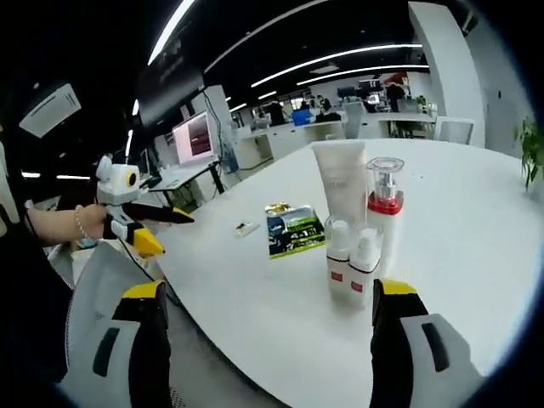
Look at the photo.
At what distance from the camera does the point at x=368, y=71 appear? Use a full sentence.
The picture puts the point at x=368, y=71 at a depth of 365.5 centimetres.
Checking: how far is the point at x=125, y=235 from my camera right now? Use a full sentence.
Measured from the camera, the point at x=125, y=235 is 19.0 centimetres away.
Quick one: depth of the point at x=242, y=160? Use a full sentence.
From the viewpoint of this photo, the point at x=242, y=160 is 385.1 centimetres away.
checking depth order, the point at x=420, y=240 or the point at x=216, y=89 nearer the camera? Use a full sentence.
In the depth comparison of the point at x=420, y=240 and the point at x=216, y=89, the closer one is the point at x=420, y=240.
What's the straight distance from the point at x=125, y=235 over to the point at x=216, y=89? Use a full sentence.
The direct distance between the point at x=125, y=235 and the point at x=216, y=89 works out to 508.3 centimetres.
